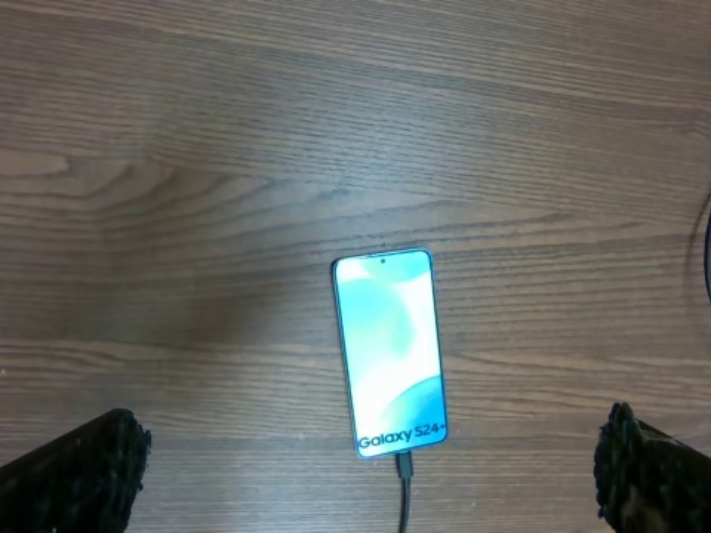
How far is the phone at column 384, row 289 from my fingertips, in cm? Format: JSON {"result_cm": 27}
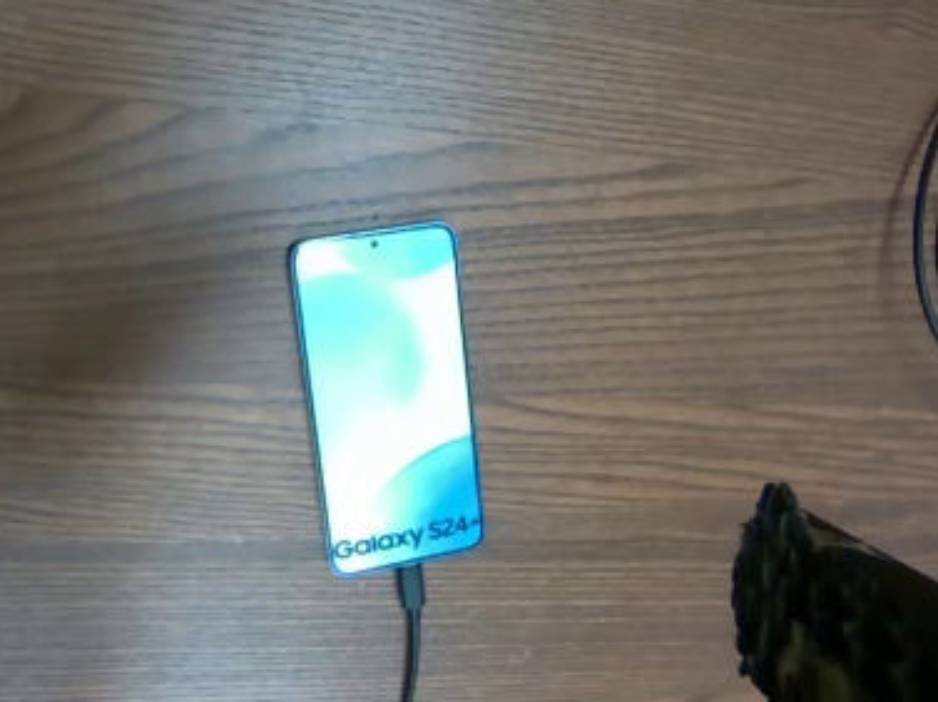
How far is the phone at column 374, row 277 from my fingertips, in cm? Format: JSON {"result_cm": 27}
